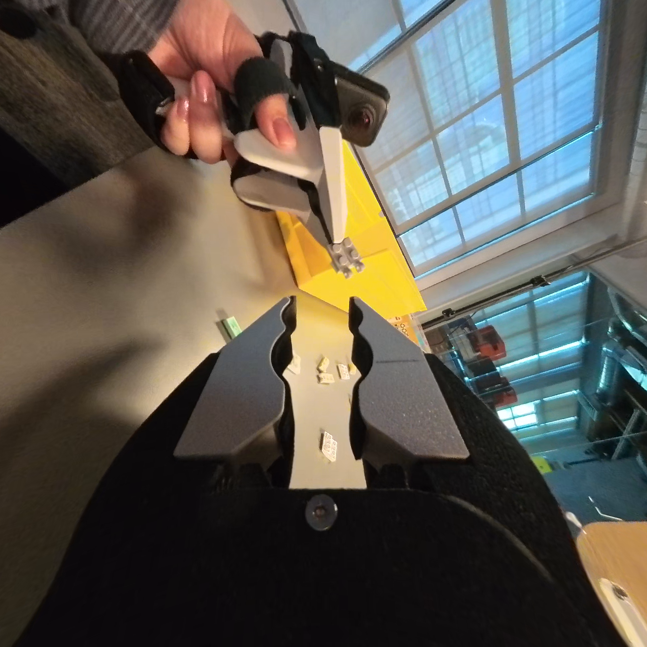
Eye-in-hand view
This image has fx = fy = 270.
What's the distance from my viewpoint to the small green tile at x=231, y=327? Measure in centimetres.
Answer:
16.8 centimetres
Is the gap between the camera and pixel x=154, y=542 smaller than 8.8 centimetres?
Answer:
Yes
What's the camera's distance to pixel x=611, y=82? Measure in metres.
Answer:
2.291 metres
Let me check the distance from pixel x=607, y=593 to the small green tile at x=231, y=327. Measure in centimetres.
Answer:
51.9 centimetres
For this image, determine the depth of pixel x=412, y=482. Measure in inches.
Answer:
2.6 inches
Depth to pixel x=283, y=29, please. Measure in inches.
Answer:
79.8 inches
